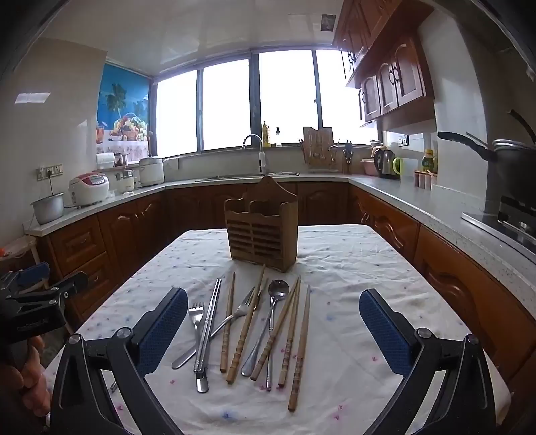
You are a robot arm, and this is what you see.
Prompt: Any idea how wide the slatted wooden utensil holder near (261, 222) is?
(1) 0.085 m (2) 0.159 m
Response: 2

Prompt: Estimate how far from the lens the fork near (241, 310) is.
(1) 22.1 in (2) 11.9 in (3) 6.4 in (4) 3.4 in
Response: 2

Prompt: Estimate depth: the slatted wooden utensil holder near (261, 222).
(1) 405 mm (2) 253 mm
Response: 1

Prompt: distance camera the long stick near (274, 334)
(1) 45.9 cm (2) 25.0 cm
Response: 2

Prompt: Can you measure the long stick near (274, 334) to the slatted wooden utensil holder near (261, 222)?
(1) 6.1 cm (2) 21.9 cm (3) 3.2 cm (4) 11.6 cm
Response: 2

